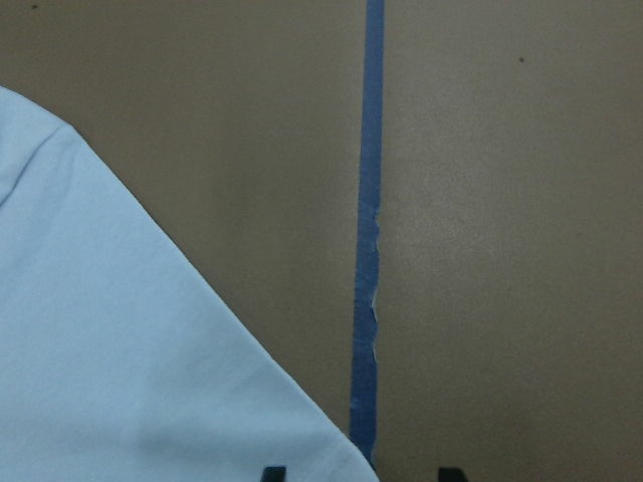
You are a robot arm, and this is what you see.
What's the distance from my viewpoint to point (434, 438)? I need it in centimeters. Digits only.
17.3
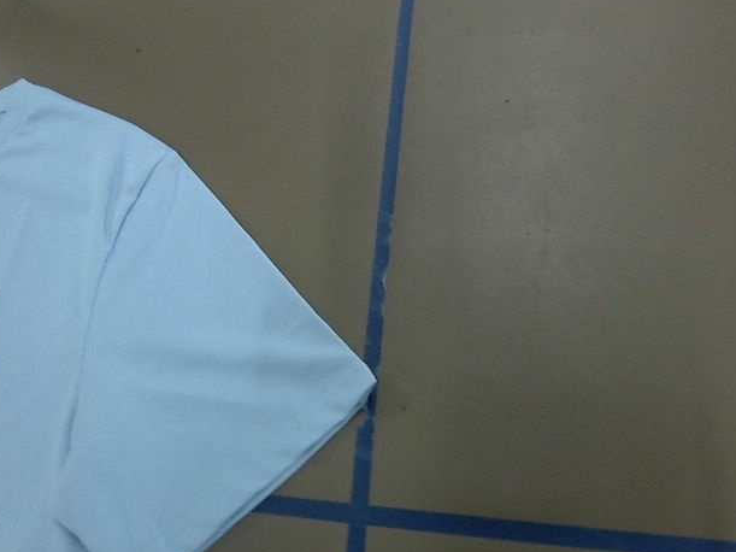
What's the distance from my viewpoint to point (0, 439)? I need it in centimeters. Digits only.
35.1
